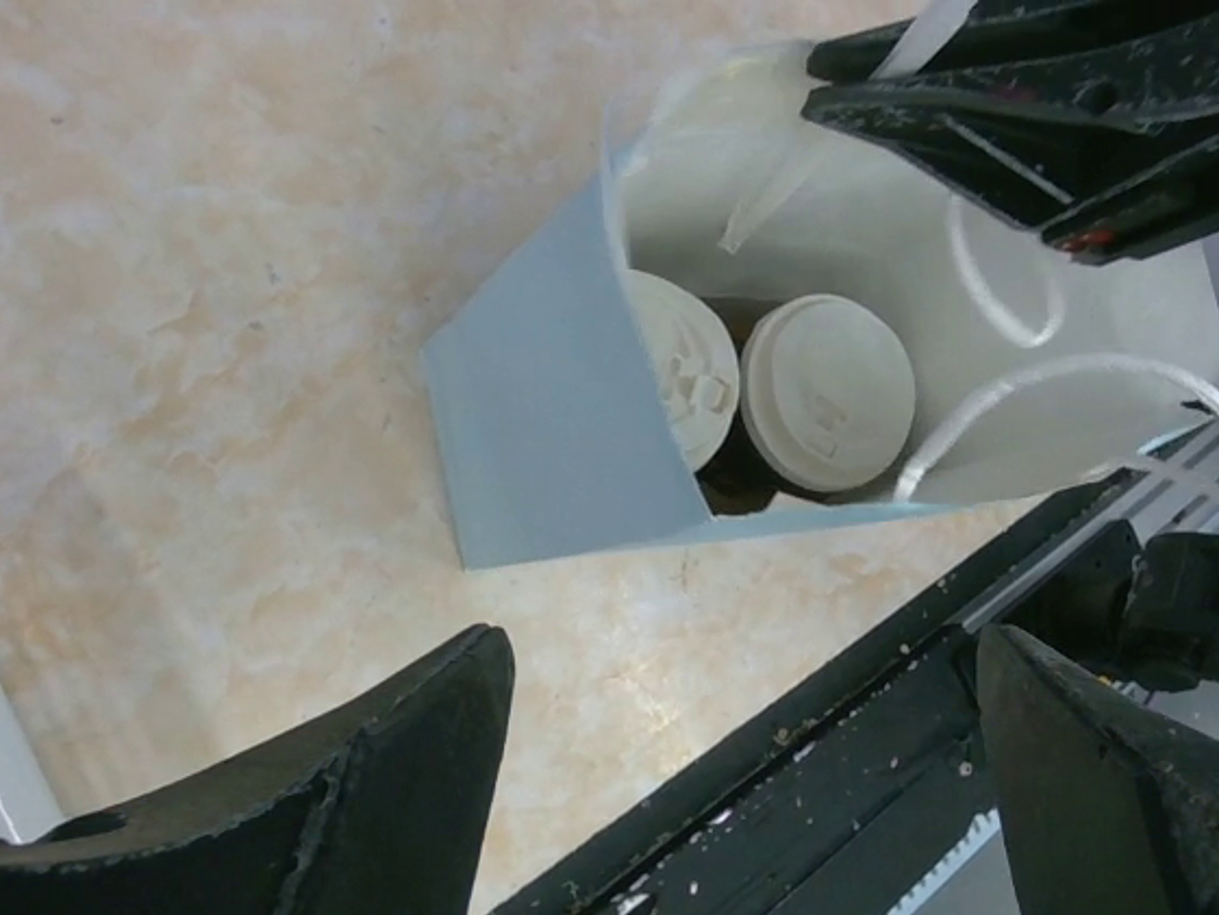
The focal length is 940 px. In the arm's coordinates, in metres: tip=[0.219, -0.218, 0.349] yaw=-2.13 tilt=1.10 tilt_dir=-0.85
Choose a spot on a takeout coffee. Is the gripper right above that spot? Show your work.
Takeout coffee: at (826, 392)
Going straight down, the gripper lands at: (385, 658)
Gap right in the image ≈ 0.162 m
Gap up in the image ≈ 0.119 m
Image right, in the arm's axes = (cos(yaw), sin(yaw)) = (cos(-2.13), sin(-2.13)) = (-0.531, -0.848)
Image up, in the arm's axes = (-sin(yaw), cos(yaw)) = (0.848, -0.531)
Move = gap right × image right + gap up × image up = 0.162 × (-0.531, -0.848) + 0.119 × (0.848, -0.531) = (0.015, -0.201) m
Target = tip + move = (0.219, -0.218) + (0.015, -0.201) = (0.234, -0.419) m
Distance to move = √(0.015² + (-0.201)²) = 0.202 m
Lined up (within 0.02 m)? 0.202 ≥ 0.02, so no
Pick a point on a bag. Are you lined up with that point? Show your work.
Bag: at (533, 446)
Going straight down, the gripper lands at: (385, 658)
Gap right in the image ≈ 0.022 m
Gap up in the image ≈ 0.073 m
Image right, in the arm's axes = (cos(yaw), sin(yaw)) = (cos(-2.13), sin(-2.13)) = (-0.531, -0.848)
Image up, in the arm's axes = (-sin(yaw), cos(yaw)) = (0.848, -0.531)
Move = gap right × image right + gap up × image up = 0.022 × (-0.531, -0.848) + 0.073 × (0.848, -0.531) = (0.050, -0.057) m
Target = tip + move = (0.219, -0.218) + (0.050, -0.057) = (0.269, -0.275) m
Distance to move = √(0.050² + (-0.057)²) = 0.076 m
Lined up (within 0.02 m)? 0.076 ≥ 0.02, so no
